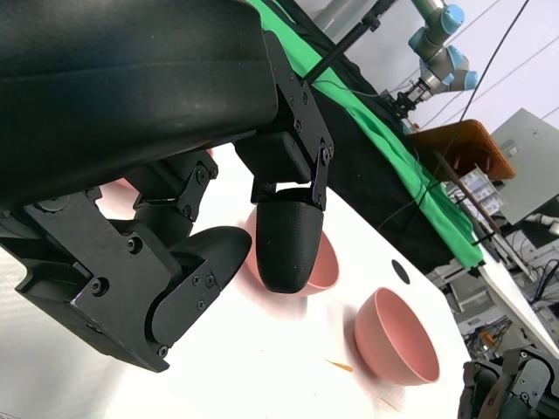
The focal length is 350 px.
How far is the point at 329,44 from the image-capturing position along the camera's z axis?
123.4 cm

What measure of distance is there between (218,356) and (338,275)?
162 mm

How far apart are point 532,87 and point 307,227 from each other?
2.36m

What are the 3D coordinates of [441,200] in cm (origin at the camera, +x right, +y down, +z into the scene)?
(49.0, -2.9, 107.5)

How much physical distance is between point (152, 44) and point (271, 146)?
6.6cm

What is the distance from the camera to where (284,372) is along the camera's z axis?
0.30 meters

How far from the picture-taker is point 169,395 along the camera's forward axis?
221 millimetres

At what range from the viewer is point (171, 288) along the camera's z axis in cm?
10.1

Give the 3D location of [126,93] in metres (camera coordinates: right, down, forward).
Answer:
(-0.028, -0.020, 0.060)

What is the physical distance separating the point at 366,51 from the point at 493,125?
88.6cm

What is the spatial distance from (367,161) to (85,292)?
90.9 centimetres

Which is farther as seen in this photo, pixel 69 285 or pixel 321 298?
pixel 321 298

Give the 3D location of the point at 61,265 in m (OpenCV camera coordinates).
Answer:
(-0.050, 0.013, 0.077)

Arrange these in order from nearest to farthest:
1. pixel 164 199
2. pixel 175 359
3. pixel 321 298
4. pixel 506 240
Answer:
pixel 164 199 → pixel 175 359 → pixel 321 298 → pixel 506 240

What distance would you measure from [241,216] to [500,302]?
3.953 ft

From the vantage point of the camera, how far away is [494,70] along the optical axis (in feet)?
6.27

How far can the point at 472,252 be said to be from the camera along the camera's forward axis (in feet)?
3.42

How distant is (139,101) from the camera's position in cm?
6.2

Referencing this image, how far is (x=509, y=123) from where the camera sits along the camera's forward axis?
1.59 metres

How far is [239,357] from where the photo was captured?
27.9 cm

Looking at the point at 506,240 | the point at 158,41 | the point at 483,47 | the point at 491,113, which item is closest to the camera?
the point at 158,41

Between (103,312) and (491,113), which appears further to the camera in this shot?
(491,113)

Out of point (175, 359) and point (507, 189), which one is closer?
point (175, 359)
